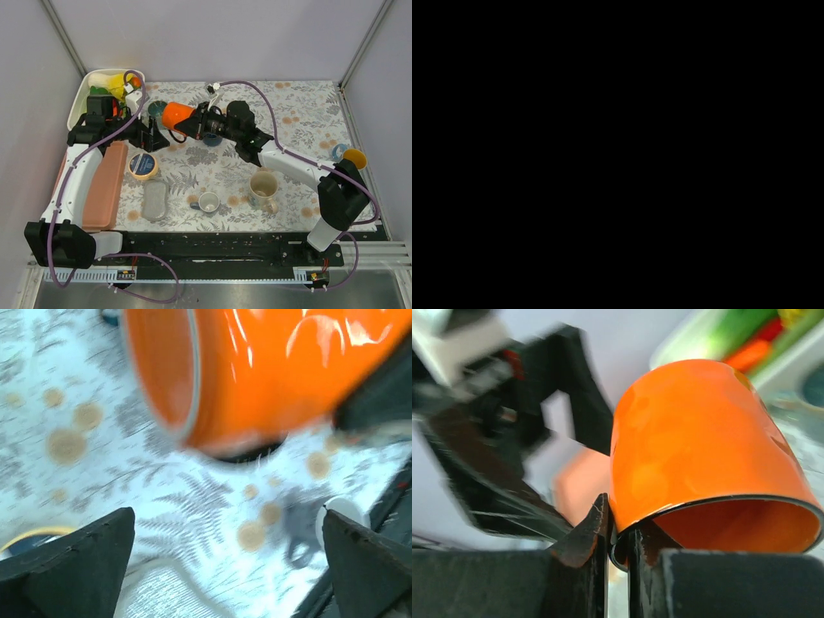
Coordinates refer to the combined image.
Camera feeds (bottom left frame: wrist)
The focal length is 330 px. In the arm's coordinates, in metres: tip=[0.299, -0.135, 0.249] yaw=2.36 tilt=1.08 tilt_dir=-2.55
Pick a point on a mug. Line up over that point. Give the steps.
Mug: pixel (264, 357)
Where the gripper would land: (154, 525)
Gap right in the image ≈ -0.012 m (as if seen from straight overhead; perspective puts the point's pixel right of the landing spot)
Gap up in the image ≈ 0.042 m
Image right, in the arm's axes = (cos(yaw), sin(yaw)) = (cos(2.36), sin(2.36)) = (-0.710, 0.704)
Image up, in the arm's axes = (-sin(yaw), cos(yaw)) = (-0.704, -0.710)
Move = gap right * image right + gap up * image up = -0.012 * (-0.710, 0.704) + 0.042 * (-0.704, -0.710) = (-0.021, -0.038) m
New position = tip + move = (0.299, -0.135) + (-0.021, -0.038) = (0.278, -0.173) m
Length of the move = sqrt((-0.021)^2 + (-0.038)^2) = 0.043 m
Lined up to begin with (within 0.02 m)? 0.043 >= 0.02, so no
